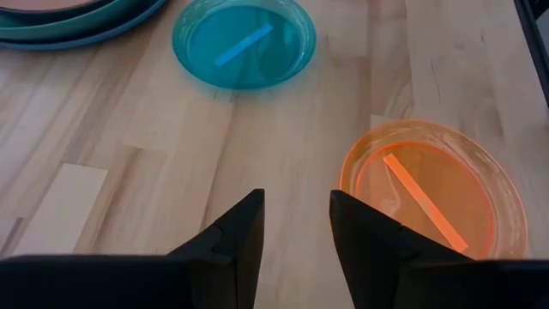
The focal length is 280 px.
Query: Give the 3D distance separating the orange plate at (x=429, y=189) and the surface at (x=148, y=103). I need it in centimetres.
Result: roughly 27.6 cm
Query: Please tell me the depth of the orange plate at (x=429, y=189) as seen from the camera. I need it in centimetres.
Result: roughly 24.8 cm
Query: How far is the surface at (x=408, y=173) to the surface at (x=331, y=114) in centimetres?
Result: roughly 9.1 cm
